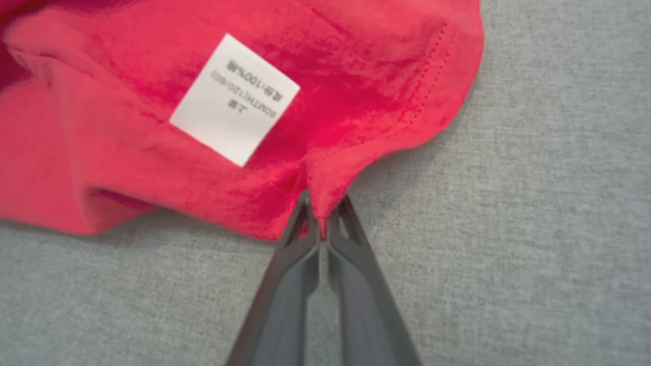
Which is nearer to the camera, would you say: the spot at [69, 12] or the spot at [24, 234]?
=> The spot at [69, 12].
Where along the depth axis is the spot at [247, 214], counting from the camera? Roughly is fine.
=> Roughly 10 cm.
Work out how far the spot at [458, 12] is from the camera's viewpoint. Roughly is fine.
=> Roughly 13 cm.
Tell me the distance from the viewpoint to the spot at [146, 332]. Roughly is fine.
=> Roughly 11 cm.
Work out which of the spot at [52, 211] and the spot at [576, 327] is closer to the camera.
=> The spot at [576, 327].
